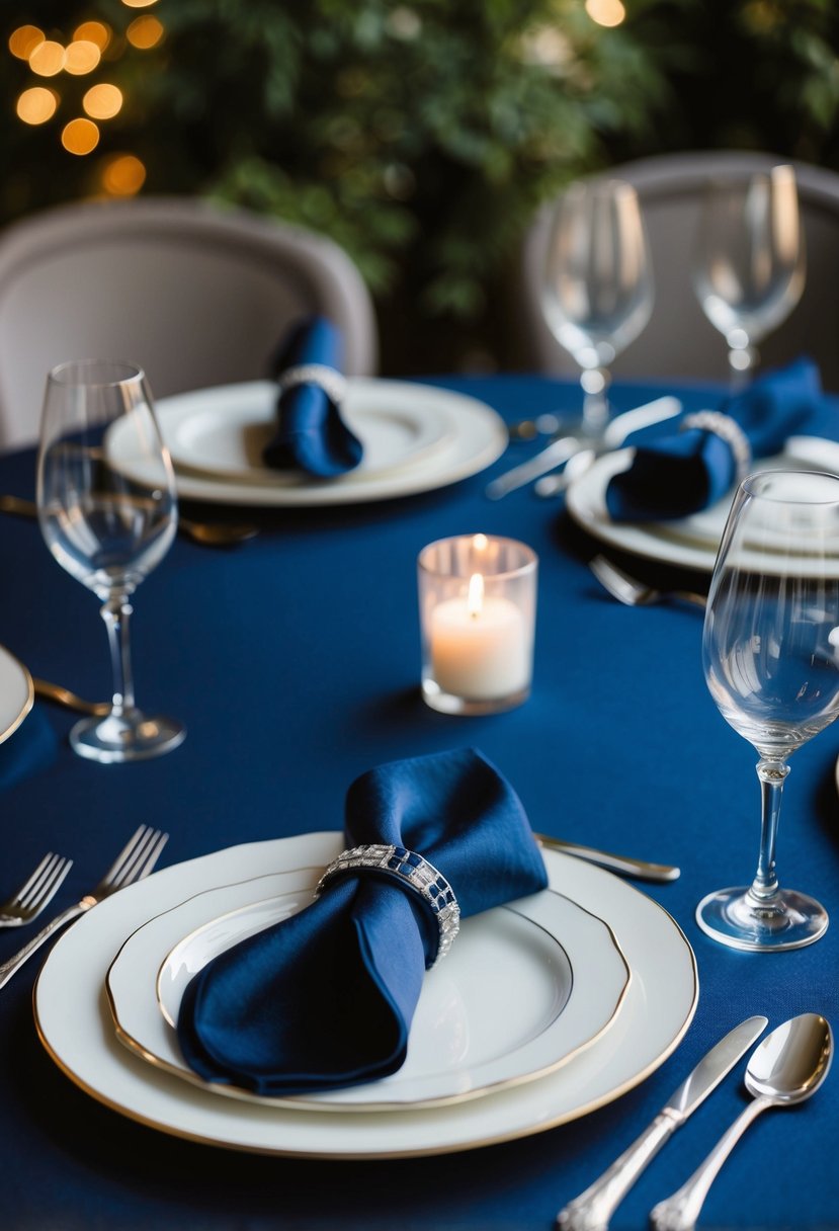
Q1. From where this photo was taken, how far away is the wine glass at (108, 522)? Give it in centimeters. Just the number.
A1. 112.9

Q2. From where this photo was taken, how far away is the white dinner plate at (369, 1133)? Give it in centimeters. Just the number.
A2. 78.4

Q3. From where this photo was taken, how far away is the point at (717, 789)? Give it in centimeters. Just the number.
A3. 105.4

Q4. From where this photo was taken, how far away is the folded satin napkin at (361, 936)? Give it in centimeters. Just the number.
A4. 84.1

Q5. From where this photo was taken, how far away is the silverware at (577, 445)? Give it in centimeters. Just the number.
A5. 159.3

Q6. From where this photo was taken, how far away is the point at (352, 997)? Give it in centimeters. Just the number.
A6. 84.0

